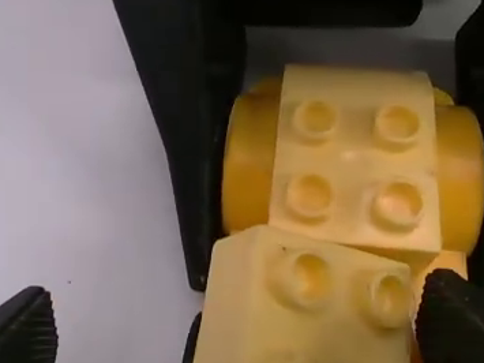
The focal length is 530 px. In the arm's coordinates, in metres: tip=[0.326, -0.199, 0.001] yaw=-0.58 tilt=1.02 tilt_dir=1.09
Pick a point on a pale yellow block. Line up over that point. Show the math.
Pale yellow block: at (303, 343)
Spot straight below the gripper: (238, 313)
Offset right in the picture ≈ 0.012 m
Offset up in the picture ≈ -0.006 m
Picture right, in the arm's axes = (cos(yaw), sin(yaw)) = (cos(-0.58), sin(-0.58)) = (0.836, -0.548)
Picture up, in the arm's axes = (-sin(yaw), cos(yaw)) = (0.548, 0.836)
Move = offset right × picture right + offset up × picture up = 0.012 × (0.836, -0.548) + (-0.006) × (0.548, 0.836) = (0.007, -0.012) m
Target = tip + move = (0.326, -0.199) + (0.007, -0.012) = (0.333, -0.211) m
Length of the move = √(0.007² + (-0.012)²) = 0.014 m
Lined up before the move (within 0.02 m)? 0.014 < 0.02, so yes
